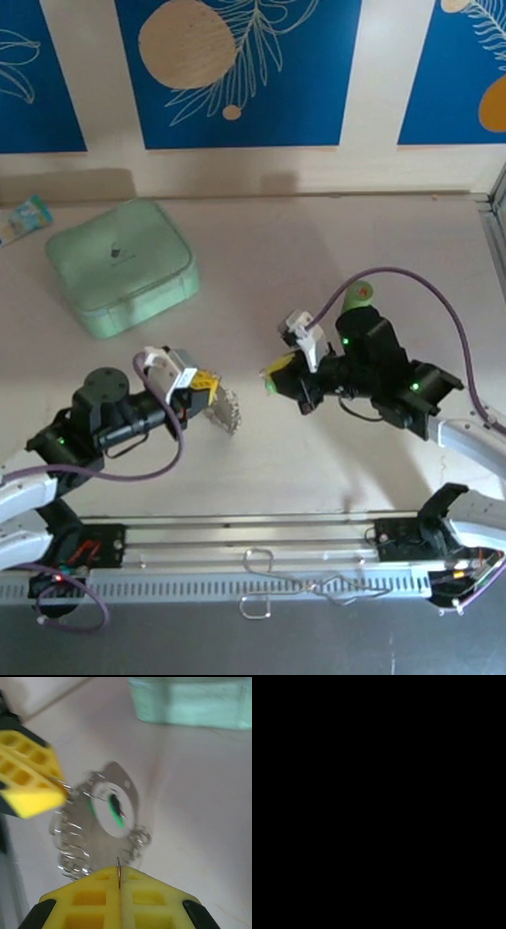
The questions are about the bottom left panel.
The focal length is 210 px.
Prompt: Give me the range from the camera to the mint-green square box located at [201, 704].
Response: 34.0 cm

Prompt: Which sits in front relative to the camera, the point at [242, 913] or the point at [239, 826]?
Response: the point at [242, 913]

Prompt: Tell me the distance from the viewpoint to the point at [219, 779].
Response: 31.6 cm

Prompt: Please give distance of the point at [242, 913] from the mint-green square box located at [201, 704].
Response: 30.3 cm

Prompt: Compute the depth of the point at [76, 761] in camera coordinates.
Response: 43.0 cm

Prompt: Tell which is farther away: the point at [189, 796] or the point at [22, 697].
Response: the point at [22, 697]

Prompt: Give the depth of the point at [29, 879] relative to the camera.
Response: 31.8 cm

